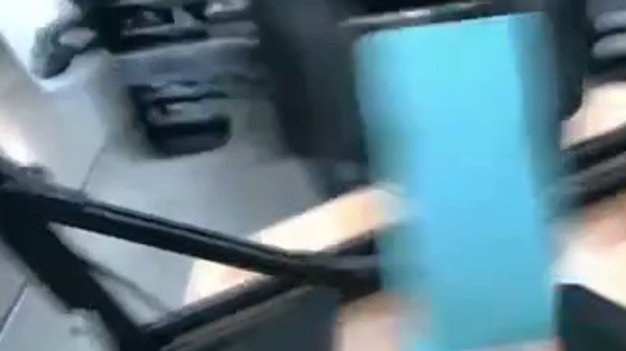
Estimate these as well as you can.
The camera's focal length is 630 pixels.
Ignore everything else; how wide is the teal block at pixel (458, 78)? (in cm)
The breadth of the teal block at pixel (458, 78) is about 2.8 centimetres.

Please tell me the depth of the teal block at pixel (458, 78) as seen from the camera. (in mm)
The teal block at pixel (458, 78) has a depth from the camera of 109 millimetres.

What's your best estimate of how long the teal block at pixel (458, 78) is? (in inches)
In real life, the teal block at pixel (458, 78) is about 2.3 inches long.

